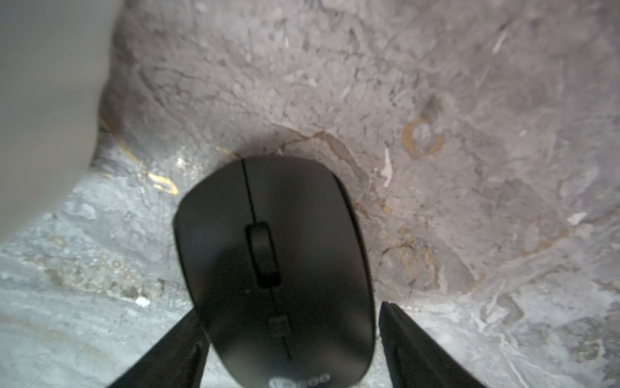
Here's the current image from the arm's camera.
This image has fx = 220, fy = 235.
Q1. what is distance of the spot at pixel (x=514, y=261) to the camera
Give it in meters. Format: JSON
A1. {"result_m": 0.094}

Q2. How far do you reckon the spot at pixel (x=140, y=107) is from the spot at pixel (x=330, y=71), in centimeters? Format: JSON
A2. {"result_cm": 5.6}

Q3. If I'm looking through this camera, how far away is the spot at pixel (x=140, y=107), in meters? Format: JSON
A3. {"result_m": 0.063}

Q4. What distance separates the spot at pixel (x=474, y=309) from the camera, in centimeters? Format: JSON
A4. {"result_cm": 10.8}

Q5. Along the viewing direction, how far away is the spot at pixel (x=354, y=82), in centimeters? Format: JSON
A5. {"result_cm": 6.2}

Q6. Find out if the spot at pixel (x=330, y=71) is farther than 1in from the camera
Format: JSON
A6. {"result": true}

